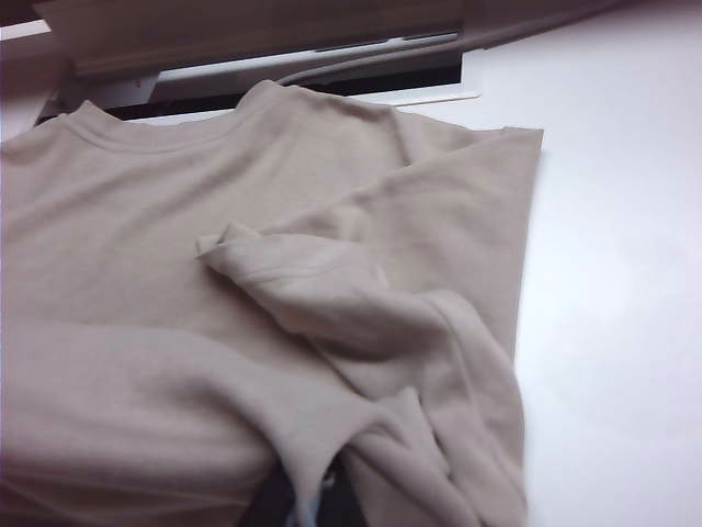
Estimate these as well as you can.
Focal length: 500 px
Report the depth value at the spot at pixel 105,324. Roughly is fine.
31 centimetres

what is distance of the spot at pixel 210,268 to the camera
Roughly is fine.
31 centimetres

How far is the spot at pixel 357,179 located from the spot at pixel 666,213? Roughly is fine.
17 centimetres

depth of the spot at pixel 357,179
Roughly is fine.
32 centimetres

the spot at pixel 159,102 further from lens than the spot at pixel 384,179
yep

